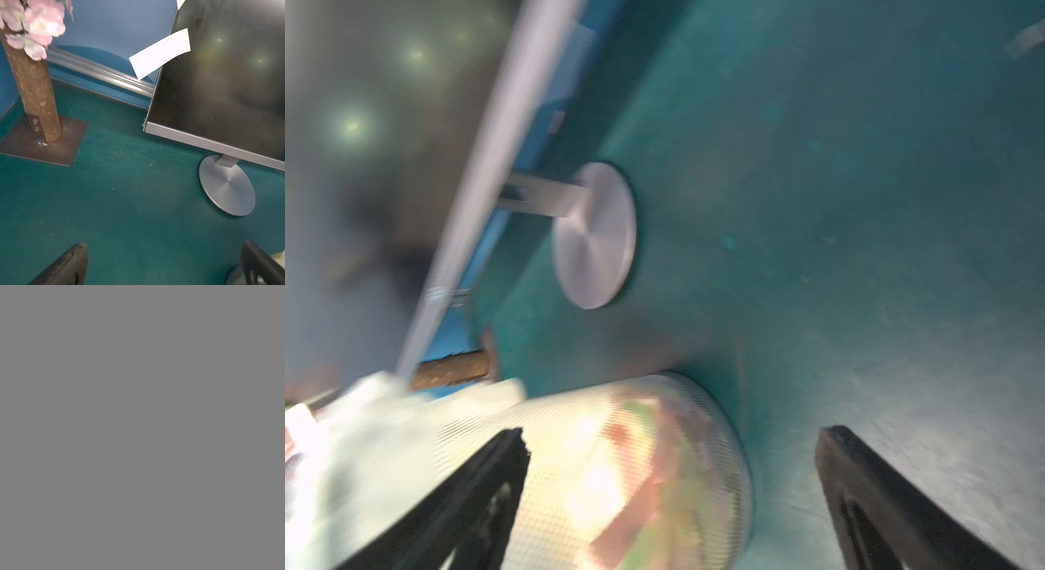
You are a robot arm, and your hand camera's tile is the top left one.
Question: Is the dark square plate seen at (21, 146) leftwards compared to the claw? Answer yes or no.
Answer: yes

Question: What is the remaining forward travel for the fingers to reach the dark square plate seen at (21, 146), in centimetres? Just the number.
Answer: 25.0

